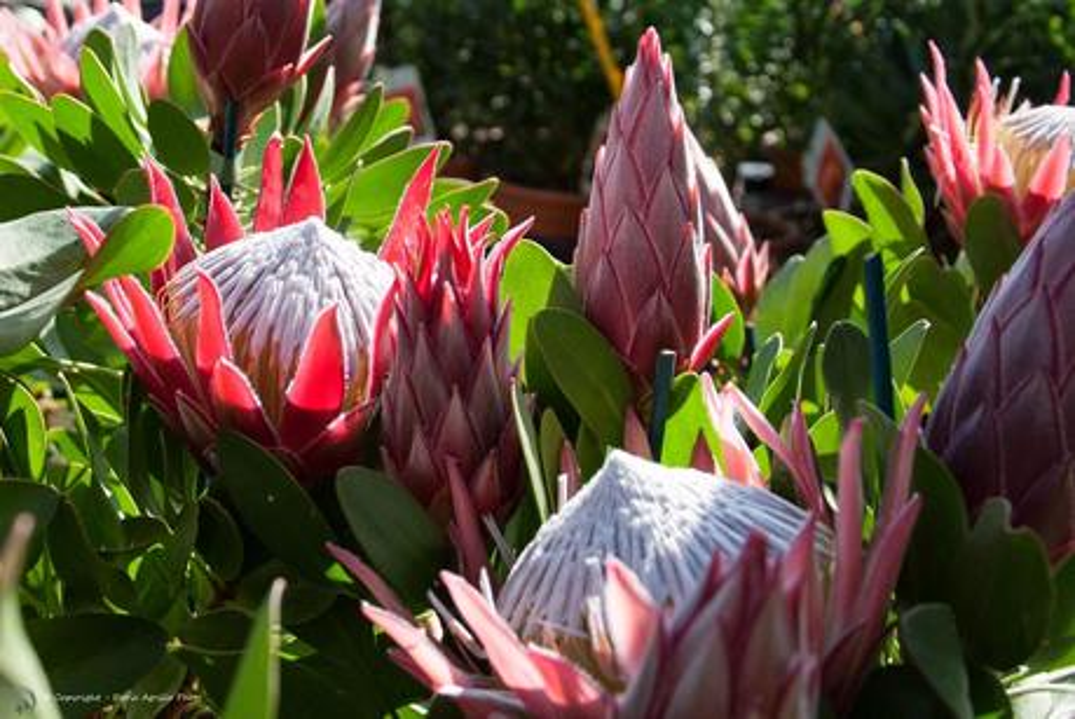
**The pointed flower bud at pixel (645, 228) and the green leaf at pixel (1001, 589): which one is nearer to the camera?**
The green leaf.

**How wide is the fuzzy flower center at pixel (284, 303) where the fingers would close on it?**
0.07m.

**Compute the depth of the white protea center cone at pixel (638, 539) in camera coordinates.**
0.64m.

